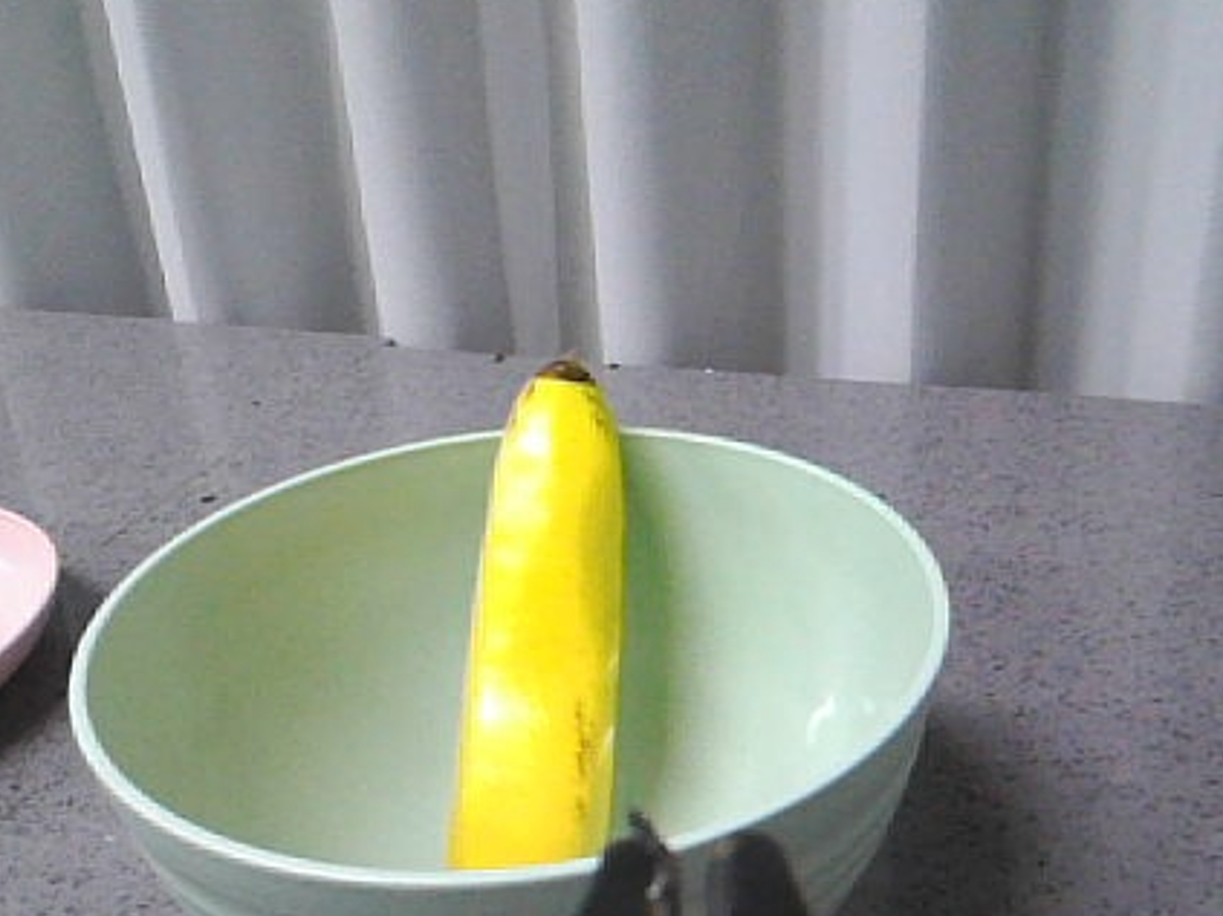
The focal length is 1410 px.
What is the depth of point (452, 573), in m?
0.413
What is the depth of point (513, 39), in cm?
70.2
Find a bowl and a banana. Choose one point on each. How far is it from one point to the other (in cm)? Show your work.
Bowl: at (267, 680), depth ≈ 37.1 cm
Banana: at (536, 752), depth ≈ 34.5 cm
Difference in the image plane ≈ 7.4 cm
Depth difference = 37.1 − 34.5 = 2.6 cm
Straight-line distance = √(difference in the image plane² + depth difference²) = √(7.4² + 2.6²) = 7.8 cm
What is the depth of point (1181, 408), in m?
0.648
